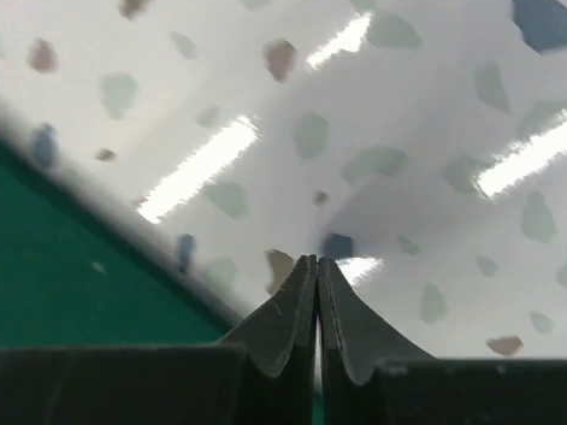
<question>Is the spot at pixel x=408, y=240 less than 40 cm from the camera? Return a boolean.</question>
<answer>True</answer>
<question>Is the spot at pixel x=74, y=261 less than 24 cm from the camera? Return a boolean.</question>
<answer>True</answer>
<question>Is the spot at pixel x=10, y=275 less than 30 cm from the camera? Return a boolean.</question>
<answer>True</answer>
